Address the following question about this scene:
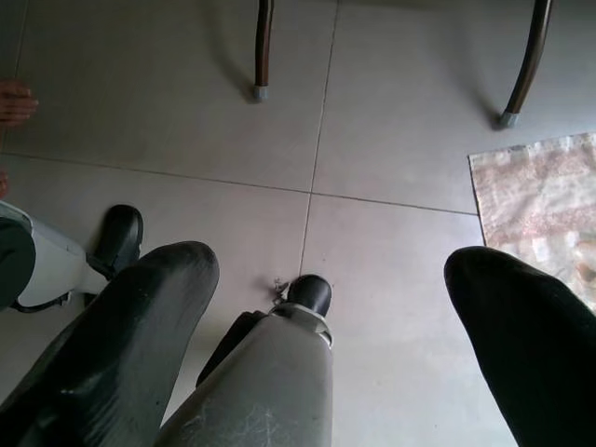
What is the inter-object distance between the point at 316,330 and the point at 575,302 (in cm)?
27.1

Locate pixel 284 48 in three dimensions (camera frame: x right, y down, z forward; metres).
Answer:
(-0.023, -0.303, 0.661)

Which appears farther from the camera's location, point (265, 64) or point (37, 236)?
point (265, 64)

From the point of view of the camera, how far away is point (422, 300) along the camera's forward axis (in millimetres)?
617

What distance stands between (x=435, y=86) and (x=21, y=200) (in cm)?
75.6

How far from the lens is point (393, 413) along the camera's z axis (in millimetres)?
602

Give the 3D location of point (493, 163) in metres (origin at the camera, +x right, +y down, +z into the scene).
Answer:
(0.333, -0.096, 0.633)

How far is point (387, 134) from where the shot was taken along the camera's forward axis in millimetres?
643

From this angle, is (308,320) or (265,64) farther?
(265,64)

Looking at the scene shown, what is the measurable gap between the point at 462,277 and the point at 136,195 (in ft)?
2.13

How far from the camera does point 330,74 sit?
65.4 centimetres

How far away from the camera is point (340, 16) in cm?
66.2

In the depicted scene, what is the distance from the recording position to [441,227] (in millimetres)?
627

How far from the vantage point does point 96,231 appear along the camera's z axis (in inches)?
25.66

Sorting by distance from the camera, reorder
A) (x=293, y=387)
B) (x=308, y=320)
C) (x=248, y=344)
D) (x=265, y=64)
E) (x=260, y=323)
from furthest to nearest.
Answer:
1. (x=265, y=64)
2. (x=308, y=320)
3. (x=260, y=323)
4. (x=248, y=344)
5. (x=293, y=387)

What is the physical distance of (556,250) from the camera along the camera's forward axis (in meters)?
0.62

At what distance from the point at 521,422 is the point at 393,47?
2.247ft

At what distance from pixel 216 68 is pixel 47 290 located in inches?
17.93

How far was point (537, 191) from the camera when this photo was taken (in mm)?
626

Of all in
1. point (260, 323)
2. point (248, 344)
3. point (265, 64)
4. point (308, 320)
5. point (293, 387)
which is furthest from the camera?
point (265, 64)

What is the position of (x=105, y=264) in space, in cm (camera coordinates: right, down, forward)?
(-30.8, 7.1, 59.8)

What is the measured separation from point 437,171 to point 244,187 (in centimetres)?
33.1

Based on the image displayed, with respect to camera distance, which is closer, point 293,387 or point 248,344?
point 293,387
